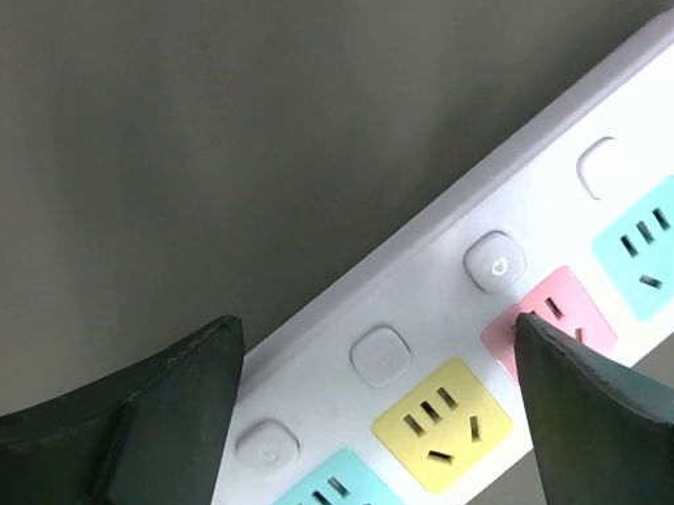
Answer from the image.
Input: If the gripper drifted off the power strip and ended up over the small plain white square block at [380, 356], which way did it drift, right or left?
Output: left
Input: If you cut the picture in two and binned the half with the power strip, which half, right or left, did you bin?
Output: right
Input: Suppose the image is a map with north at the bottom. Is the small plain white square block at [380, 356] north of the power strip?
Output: yes
